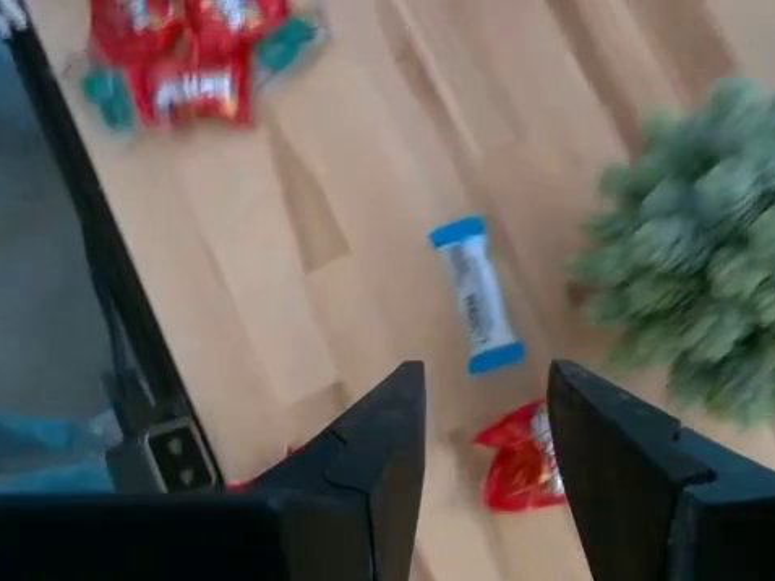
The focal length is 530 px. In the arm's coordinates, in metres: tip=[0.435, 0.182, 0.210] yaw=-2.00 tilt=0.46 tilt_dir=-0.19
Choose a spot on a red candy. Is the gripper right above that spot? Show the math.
Red candy: pixel (522, 481)
Where the gripper would land: (503, 354)
Gap right in the image ≈ 0.010 m
Gap up in the image ≈ -0.072 m
Image right, in the arm's axes = (cos(yaw), sin(yaw)) = (cos(-2.00), sin(-2.00)) = (-0.416, -0.909)
Image up, in the arm's axes = (-sin(yaw), cos(yaw)) = (0.909, -0.416)
Move = gap right × image right + gap up × image up = 0.010 × (-0.416, -0.909) + (-0.072) × (0.909, -0.416) = (-0.070, 0.021) m
Goal = tip + move = (0.435, 0.182) + (-0.070, 0.021) = (0.365, 0.203) m
Length of the move = √((-0.070)² + 0.021²) = 0.073 m
Lined up (within 0.02 m)? 0.073 ≥ 0.02, so no
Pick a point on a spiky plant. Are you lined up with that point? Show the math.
Spiky plant: pixel (761, 265)
Where the gripper would land: (503, 354)
Gap right in the image ≈ 0.092 m
Gap up in the image ≈ 0.034 m
Image right, in the arm's axes = (cos(yaw), sin(yaw)) = (cos(-2.00), sin(-2.00)) = (-0.416, -0.909)
Image up, in the arm's axes = (-sin(yaw), cos(yaw)) = (0.909, -0.416)
Move = gap right × image right + gap up × image up = 0.092 × (-0.416, -0.909) + 0.034 × (0.909, -0.416) = (-0.007, -0.098) m
Goal = tip + move = (0.435, 0.182) + (-0.007, -0.098) = (0.428, 0.084) m
Length of the move = √((-0.007)² + (-0.098)²) = 0.098 m
Lined up (within 0.02 m)? 0.098 ≥ 0.02, so no
